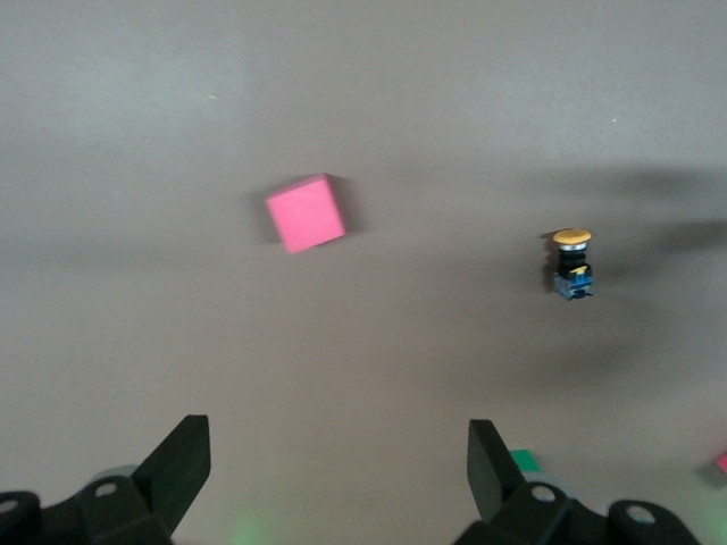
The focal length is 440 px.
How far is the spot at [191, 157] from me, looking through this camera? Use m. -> approximately 0.466 m
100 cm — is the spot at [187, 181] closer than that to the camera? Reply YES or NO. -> YES
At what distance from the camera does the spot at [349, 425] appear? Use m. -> approximately 0.589 m
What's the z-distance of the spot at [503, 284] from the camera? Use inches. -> approximately 21.2 in
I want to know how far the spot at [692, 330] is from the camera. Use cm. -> approximately 57.6 cm
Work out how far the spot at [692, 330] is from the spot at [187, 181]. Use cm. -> approximately 65.5 cm
